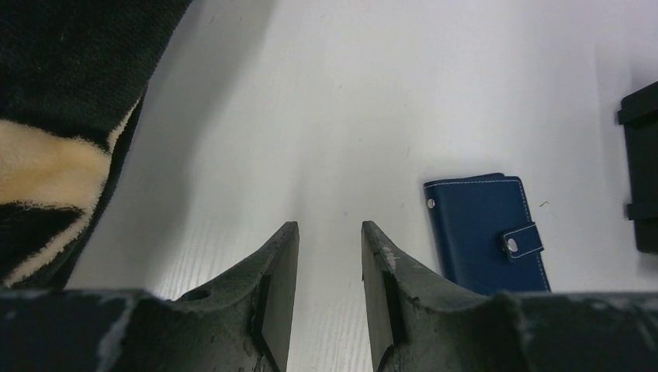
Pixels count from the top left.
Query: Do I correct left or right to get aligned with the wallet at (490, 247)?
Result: Right.
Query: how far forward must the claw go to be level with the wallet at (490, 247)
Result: 3.7cm.
